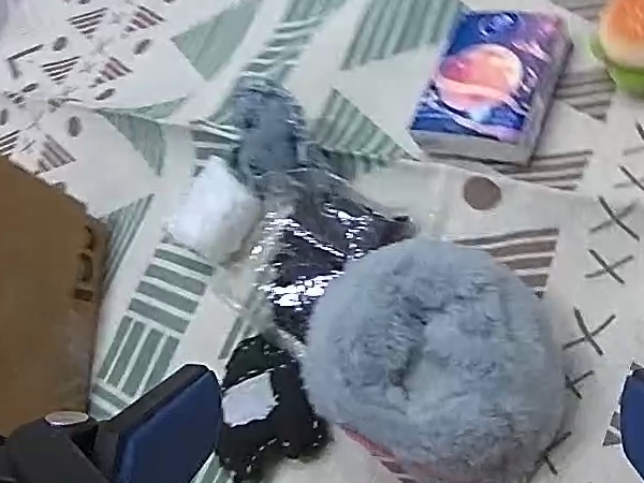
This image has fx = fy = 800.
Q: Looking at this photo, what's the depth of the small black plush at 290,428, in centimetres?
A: 30.7cm
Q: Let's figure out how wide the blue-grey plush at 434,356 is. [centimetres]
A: 9.2cm
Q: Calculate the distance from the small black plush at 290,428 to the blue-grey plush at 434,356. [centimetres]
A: 9.4cm
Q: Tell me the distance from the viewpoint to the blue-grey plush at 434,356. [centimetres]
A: 24.7cm
